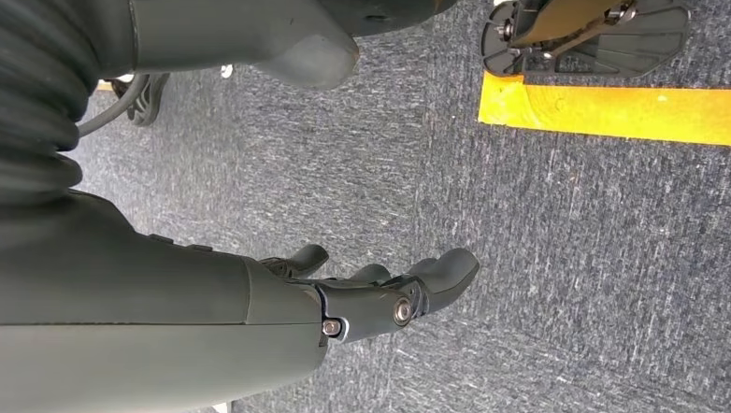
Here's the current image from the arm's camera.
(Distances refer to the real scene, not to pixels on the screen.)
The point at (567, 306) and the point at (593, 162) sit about 20 cm from each other.
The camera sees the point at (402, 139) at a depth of 69 cm.
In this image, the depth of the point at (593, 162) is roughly 51 cm.
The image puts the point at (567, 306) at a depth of 55 cm.
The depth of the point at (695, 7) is 44 cm.
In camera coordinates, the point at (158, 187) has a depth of 130 cm.
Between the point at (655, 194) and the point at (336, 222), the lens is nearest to the point at (655, 194).
